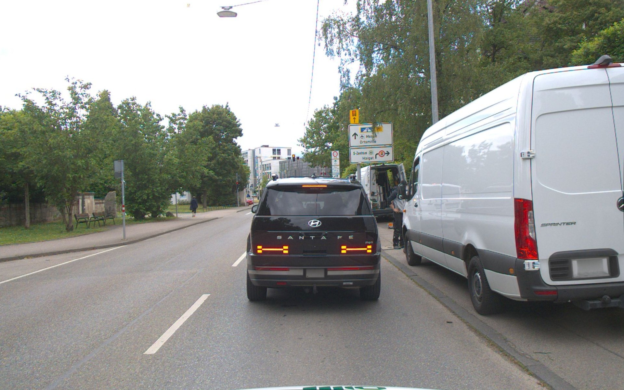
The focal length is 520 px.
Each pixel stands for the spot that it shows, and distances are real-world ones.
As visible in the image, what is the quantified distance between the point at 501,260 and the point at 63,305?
6.01 m

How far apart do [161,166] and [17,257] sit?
1857 centimetres

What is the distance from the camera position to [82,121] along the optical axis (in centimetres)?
2385

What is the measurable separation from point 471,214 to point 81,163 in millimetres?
19612

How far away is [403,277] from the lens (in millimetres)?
9528

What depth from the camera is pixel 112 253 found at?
15.8m

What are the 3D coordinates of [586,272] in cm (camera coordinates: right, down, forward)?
(257, 73, 502)

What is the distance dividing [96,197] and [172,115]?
1786cm

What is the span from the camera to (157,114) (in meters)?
33.7

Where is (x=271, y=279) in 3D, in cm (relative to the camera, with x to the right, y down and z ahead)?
(-58, 106, 665)

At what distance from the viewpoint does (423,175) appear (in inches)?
366

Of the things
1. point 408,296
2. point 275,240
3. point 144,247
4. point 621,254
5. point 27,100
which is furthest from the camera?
point 27,100

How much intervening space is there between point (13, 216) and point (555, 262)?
31347 millimetres

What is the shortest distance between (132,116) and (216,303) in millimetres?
28008

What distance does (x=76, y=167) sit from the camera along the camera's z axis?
22.8m

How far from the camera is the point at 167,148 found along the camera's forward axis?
110 feet

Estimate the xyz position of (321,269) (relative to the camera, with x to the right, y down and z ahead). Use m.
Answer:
(0.05, 0.94, 6.66)

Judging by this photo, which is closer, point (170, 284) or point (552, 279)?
point (552, 279)

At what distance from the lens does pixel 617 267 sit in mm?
5017

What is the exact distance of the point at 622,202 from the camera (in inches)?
197

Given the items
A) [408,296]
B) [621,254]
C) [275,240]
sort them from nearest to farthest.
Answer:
[621,254], [275,240], [408,296]

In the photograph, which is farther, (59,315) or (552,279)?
(59,315)

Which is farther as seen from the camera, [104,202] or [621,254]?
[104,202]
